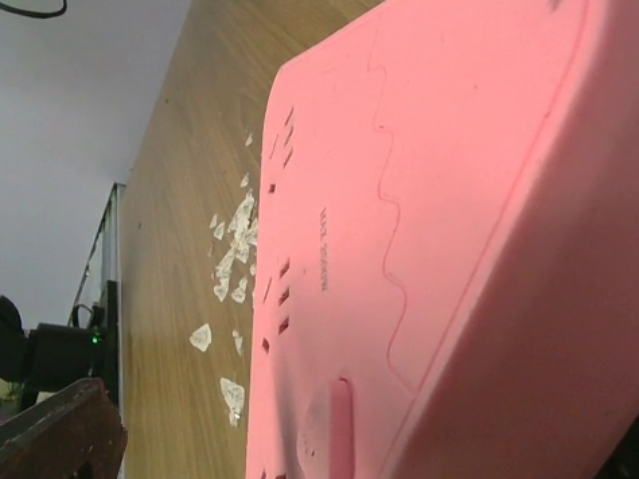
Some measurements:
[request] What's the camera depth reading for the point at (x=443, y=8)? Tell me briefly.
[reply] Depth: 6.5 centimeters.
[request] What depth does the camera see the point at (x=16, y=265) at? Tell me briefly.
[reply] Somewhere near 78.8 centimeters.
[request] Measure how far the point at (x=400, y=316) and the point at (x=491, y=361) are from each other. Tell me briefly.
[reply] Looks like 1.3 centimeters.
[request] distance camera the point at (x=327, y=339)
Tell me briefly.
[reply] 8.4 centimeters from the camera.
